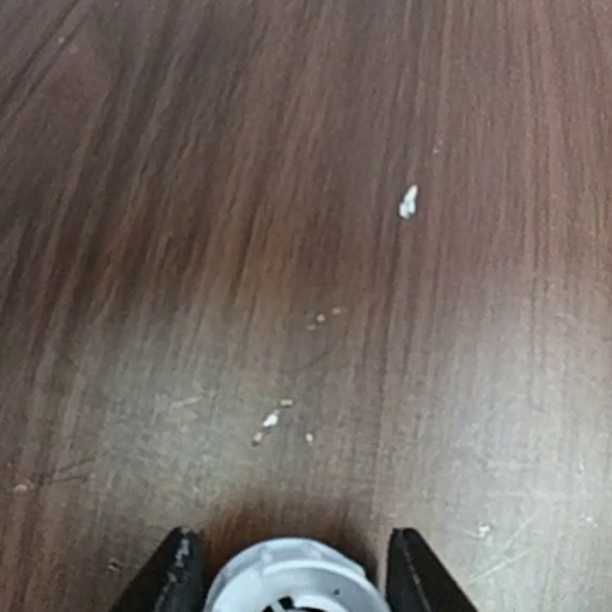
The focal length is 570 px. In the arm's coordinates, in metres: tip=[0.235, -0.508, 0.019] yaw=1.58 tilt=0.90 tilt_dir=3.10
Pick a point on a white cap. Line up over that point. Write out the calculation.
White cap: pixel (292, 594)
Spot straight below the gripper: (296, 555)
Error right in the picture ≈ -0.001 m
Error up in the picture ≈ -0.006 m
Picture right, in the arm's axes = (cos(yaw), sin(yaw)) = (cos(1.58), sin(1.58)) = (-0.009, 1.000)
Picture up, in the arm's axes = (-sin(yaw), cos(yaw)) = (-1.000, -0.009)
Move = error right × picture right + error up × picture up = -0.001 × (-0.009, 1.000) + (-0.006) × (-1.000, -0.009) = (0.006, -0.001) m
Target = tip + move = (0.235, -0.508) + (0.006, -0.001) = (0.241, -0.509) m
Distance to move = √(0.006² + (-0.001)²) = 0.006 m
Already lined up (within 0.02 m)? 0.006 < 0.02, so yes
